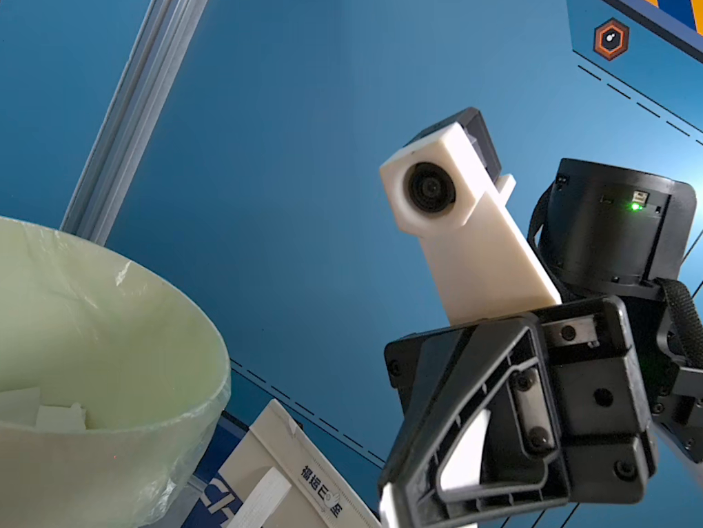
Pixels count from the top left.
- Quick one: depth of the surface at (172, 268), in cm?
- 75.3 centimetres
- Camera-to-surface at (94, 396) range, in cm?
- 50.9 centimetres
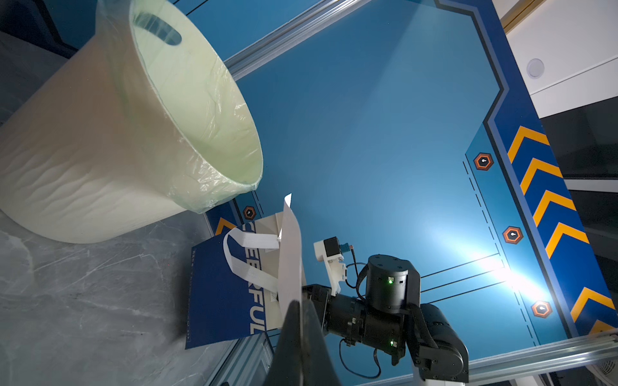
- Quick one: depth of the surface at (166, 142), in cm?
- 22.1 centimetres
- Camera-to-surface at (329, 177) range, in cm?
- 66.4 centimetres
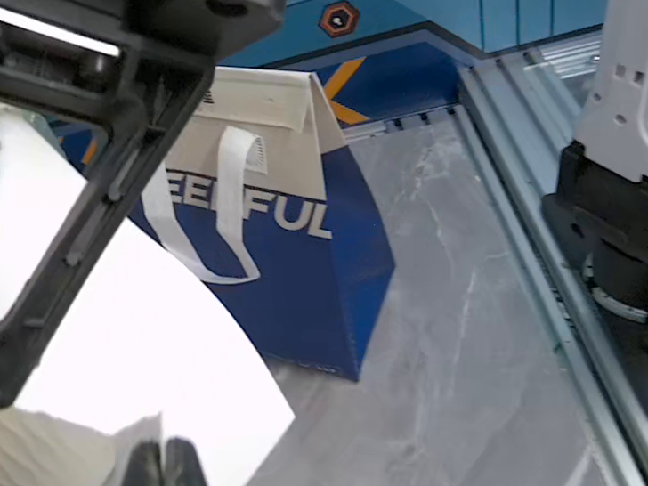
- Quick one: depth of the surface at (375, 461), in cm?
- 50.2 centimetres
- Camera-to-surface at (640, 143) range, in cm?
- 39.9 centimetres
